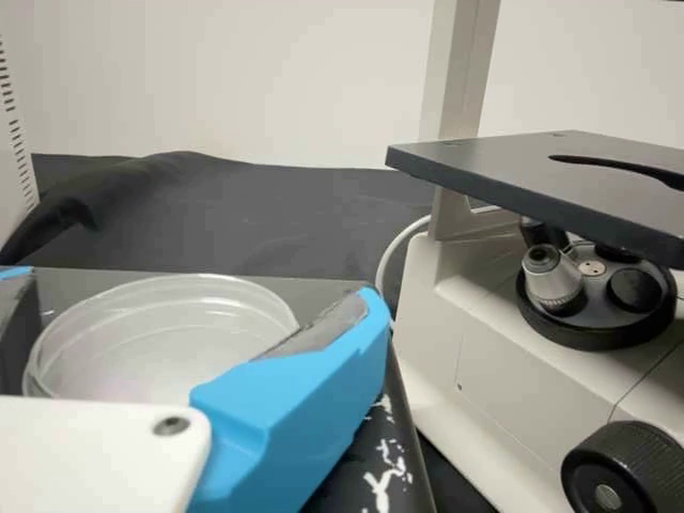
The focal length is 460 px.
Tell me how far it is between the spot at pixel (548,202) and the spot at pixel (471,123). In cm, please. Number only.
16.7

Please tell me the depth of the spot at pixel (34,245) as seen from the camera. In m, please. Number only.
0.543

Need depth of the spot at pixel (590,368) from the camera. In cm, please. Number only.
23.2

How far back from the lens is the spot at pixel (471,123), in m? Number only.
0.338

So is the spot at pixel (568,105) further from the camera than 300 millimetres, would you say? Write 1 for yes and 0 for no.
1

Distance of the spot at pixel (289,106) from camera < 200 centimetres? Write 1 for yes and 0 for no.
1

